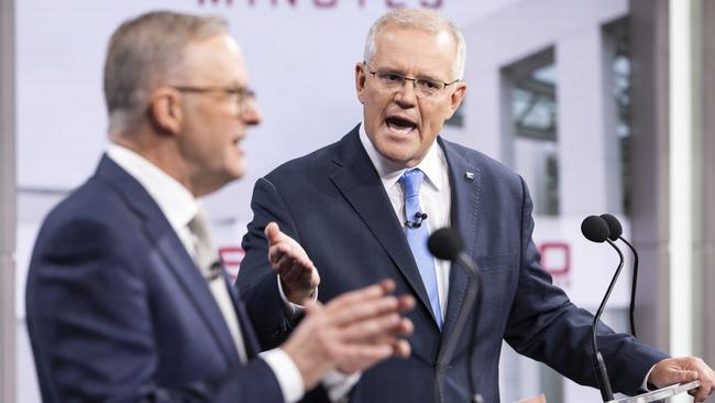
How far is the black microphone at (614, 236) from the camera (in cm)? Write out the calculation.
Edge pixels: (604, 213), (635, 335)
Actual size across the line of sight ~ 26.1 cm
Size in pixels = sqrt((635 - 604)**2 + (335 - 213)**2) = 126 px
Focal length ~ 2130 px
Distance from the camera = focal length * actual size / size in pixels = 2130 * 26.1 / 126 = 441.2 cm
